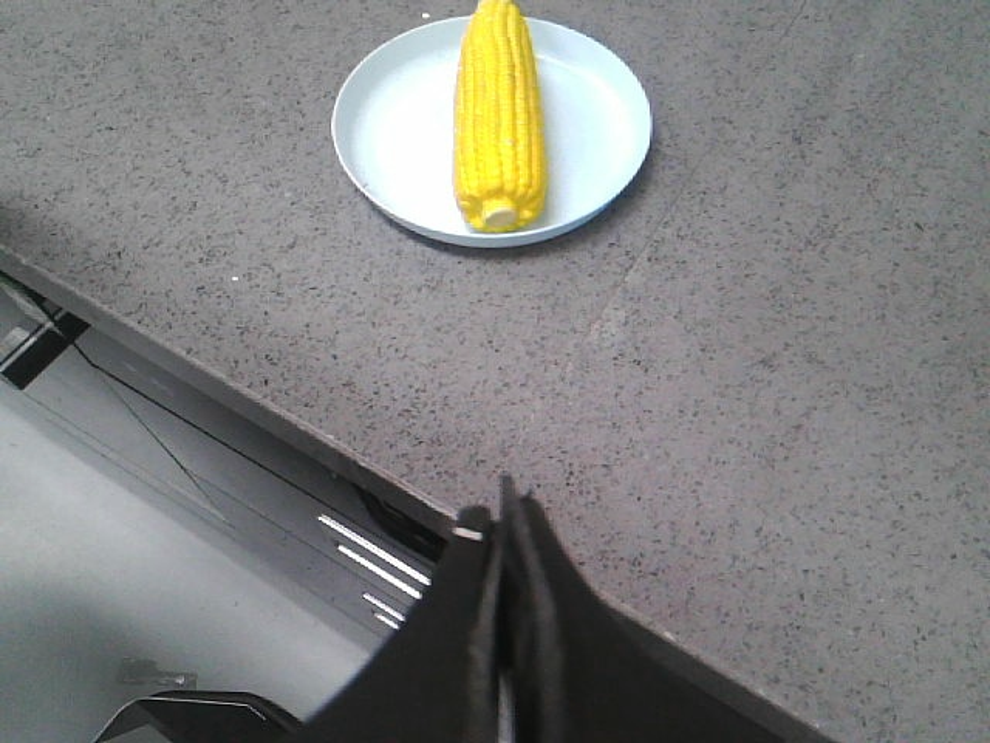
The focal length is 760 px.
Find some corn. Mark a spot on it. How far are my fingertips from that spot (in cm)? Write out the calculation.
Where the fingertips would meet: at (509, 562), depth ≈ 11.7 cm
Corn: at (500, 155), depth ≈ 38.6 cm
Ahead = object depth - fingertip depth = 38.6 - 11.7 = 26.9 cm
Right of the fingertips ≈ 0.2 cm
Down from the fingertips ≈ -13.2 cm
Distance = √(ahead² + right² + down²) = √(26.9² + 0.2² + (-13.2)²) = 30.0 cm
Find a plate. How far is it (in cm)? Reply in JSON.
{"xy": [393, 112], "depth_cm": 46.9}
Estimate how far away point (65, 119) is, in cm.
46.8
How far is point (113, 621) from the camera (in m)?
1.098
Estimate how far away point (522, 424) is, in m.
0.359
